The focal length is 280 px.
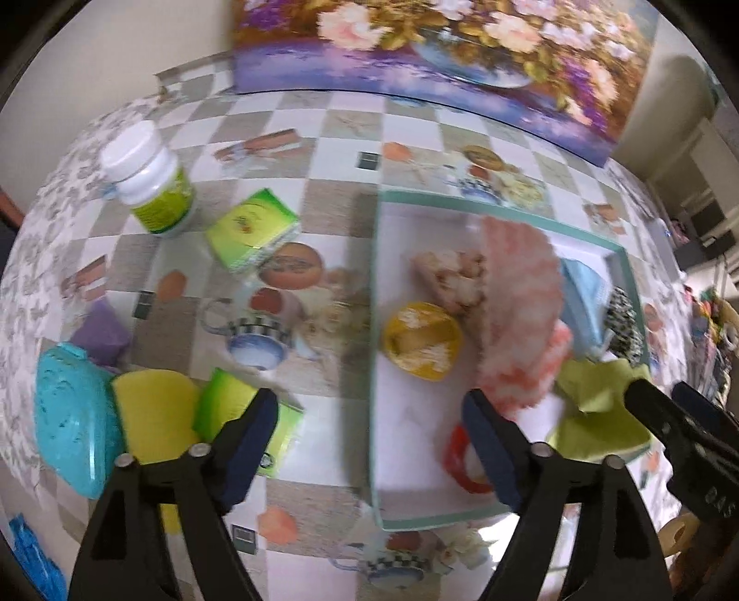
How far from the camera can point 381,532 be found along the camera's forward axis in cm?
15.8

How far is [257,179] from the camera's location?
23.0 centimetres

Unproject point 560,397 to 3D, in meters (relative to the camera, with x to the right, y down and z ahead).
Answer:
(0.163, 0.068, 0.194)

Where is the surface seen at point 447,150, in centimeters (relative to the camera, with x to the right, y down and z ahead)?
(8.6, -18.3, 26.2)

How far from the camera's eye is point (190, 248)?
0.20 m

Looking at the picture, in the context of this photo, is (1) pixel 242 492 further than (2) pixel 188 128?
No

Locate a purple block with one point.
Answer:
(99, 333)

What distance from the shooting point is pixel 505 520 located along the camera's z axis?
16.4 cm

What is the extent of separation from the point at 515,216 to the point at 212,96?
1.431 feet

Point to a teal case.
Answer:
(69, 416)

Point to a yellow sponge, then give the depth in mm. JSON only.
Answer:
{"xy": [153, 421], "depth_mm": 110}

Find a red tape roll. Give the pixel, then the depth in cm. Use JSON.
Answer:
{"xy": [457, 458], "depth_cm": 16.1}

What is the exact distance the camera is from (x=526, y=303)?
0.458 ft

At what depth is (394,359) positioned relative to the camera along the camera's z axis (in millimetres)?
176

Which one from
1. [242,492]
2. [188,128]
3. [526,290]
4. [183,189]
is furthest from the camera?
[188,128]

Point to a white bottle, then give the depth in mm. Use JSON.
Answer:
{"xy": [148, 185], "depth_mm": 144}

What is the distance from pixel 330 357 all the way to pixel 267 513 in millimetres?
124

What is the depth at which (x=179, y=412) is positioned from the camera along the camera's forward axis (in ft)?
0.44

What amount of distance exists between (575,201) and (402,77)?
27.1 centimetres

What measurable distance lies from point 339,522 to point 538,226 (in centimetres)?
29.7

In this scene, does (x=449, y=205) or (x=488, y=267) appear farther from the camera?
(x=449, y=205)

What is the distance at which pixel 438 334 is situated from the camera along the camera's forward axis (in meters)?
0.18
